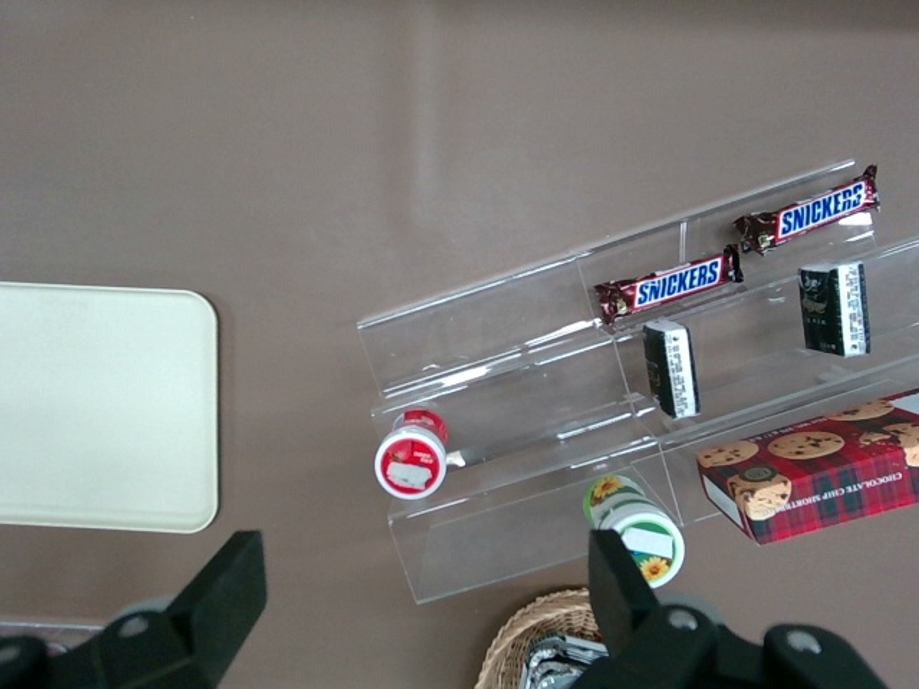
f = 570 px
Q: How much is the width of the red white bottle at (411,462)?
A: ~5.0 centimetres
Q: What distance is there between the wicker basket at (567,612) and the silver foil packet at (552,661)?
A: ~4.7 centimetres
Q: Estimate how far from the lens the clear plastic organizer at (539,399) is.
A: ~58.8 centimetres
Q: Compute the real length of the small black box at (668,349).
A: ~7.9 centimetres
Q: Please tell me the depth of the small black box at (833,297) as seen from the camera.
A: ~42.4 centimetres
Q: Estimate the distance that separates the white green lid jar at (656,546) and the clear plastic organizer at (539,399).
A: ~25.8 centimetres
